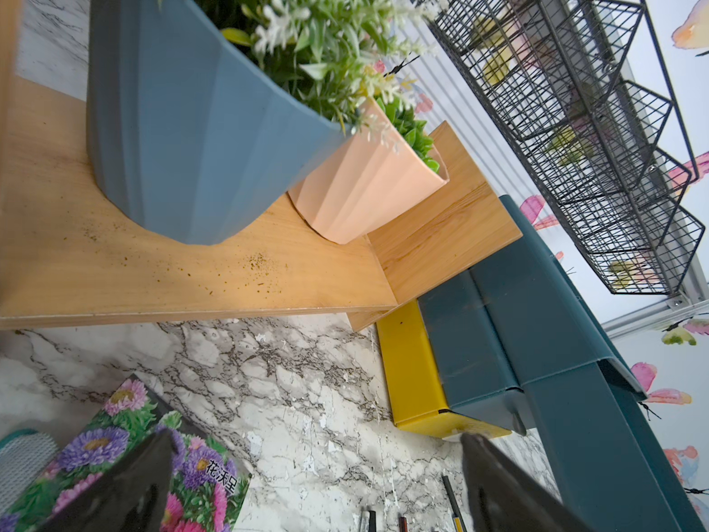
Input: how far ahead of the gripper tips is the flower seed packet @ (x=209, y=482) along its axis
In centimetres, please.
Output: ~5.9 centimetres
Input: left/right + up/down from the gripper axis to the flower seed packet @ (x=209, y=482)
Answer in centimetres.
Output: left 6.9 centimetres, then down 11.5 centimetres
